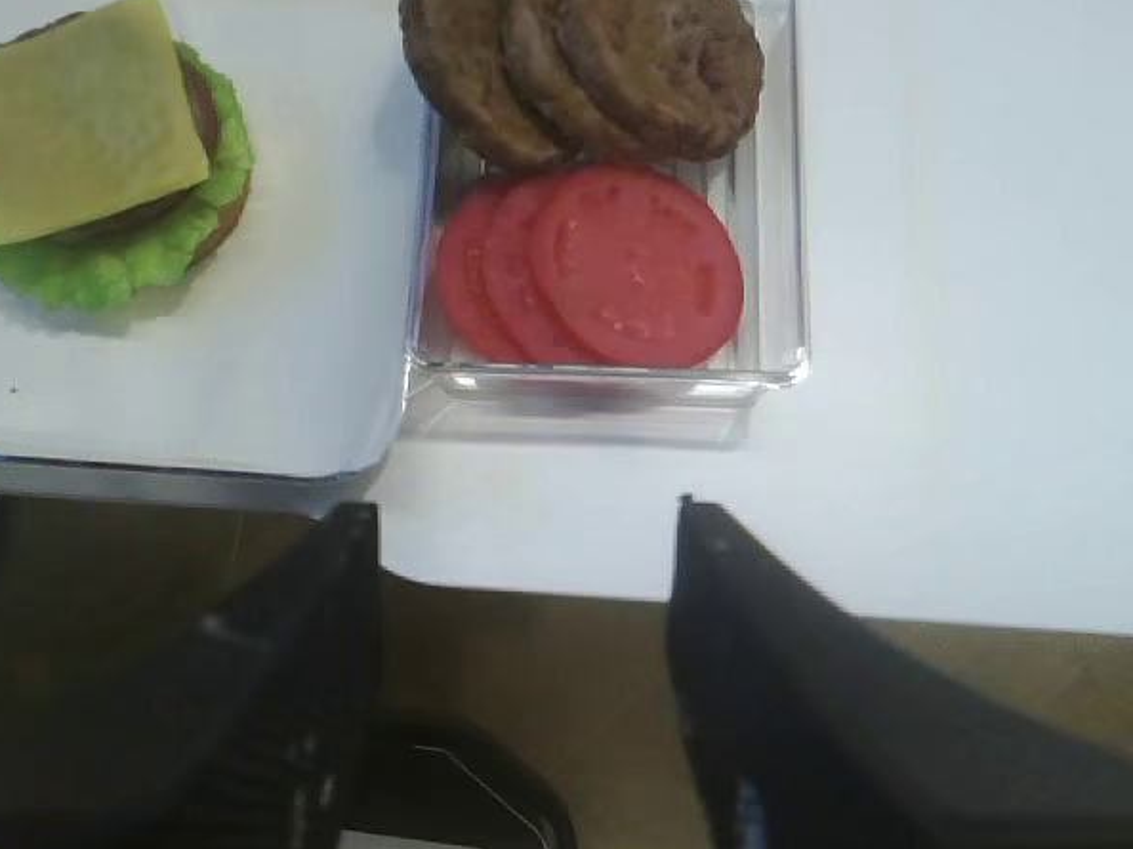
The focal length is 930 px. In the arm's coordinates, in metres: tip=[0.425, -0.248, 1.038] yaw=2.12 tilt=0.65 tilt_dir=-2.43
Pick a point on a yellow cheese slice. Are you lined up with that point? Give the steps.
Yellow cheese slice: pixel (75, 113)
Going straight down, the gripper lands at: (593, 606)
Offset right in the image ≈ -0.184 m
Offset up in the image ≈ 0.173 m
Image right, in the arm's axes = (cos(yaw), sin(yaw)) = (cos(2.12), sin(2.12)) = (-0.522, 0.853)
Image up, in the arm's axes = (-sin(yaw), cos(yaw)) = (-0.853, -0.522)
Move = offset right × image right + offset up × image up = -0.184 × (-0.522, 0.853) + 0.173 × (-0.853, -0.522) = (-0.052, -0.247) m
New position = tip + move = (0.425, -0.248) + (-0.052, -0.247) = (0.373, -0.495) m
Length of the move = √((-0.052)² + (-0.247)²) = 0.252 m
Lined up (within 0.02 m)? 0.252 ≥ 0.02, so no
